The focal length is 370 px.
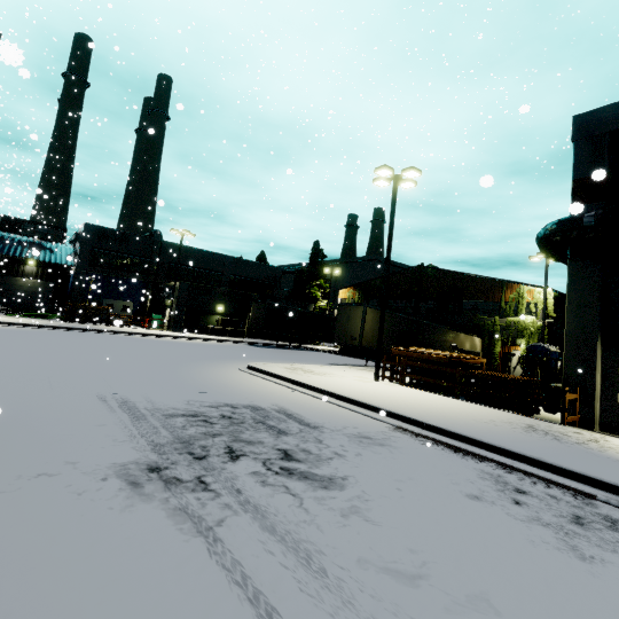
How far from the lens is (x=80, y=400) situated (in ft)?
28.4

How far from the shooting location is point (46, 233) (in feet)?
143

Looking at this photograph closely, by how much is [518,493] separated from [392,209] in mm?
13518

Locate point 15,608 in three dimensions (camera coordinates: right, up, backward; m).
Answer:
(-2.21, -2.23, -2.83)

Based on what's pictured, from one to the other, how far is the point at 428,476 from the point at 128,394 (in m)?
7.59

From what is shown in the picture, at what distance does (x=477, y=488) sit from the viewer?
6427 millimetres

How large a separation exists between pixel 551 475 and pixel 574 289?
8.00 m

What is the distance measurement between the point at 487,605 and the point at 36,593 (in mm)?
3881

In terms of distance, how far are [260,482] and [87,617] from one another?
2.87m

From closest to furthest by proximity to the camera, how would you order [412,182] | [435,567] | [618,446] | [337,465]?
[435,567]
[337,465]
[618,446]
[412,182]

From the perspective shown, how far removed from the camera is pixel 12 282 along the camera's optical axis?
3964cm

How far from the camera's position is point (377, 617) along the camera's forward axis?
3.25m

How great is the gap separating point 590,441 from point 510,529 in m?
6.73

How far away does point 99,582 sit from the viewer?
3.19m

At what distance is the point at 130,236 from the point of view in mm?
39894

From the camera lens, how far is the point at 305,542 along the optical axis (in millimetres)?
4182

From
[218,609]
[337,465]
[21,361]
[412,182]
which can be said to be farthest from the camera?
[412,182]

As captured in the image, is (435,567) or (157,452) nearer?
(435,567)

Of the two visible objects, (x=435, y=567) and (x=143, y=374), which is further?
(x=143, y=374)

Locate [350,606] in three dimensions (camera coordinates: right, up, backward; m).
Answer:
(0.35, -2.57, -3.34)

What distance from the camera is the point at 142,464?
18.4 feet

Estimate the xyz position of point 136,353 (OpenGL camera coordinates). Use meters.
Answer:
(-8.69, -2.19, -18.38)

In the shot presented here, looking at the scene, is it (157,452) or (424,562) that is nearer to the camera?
(424,562)
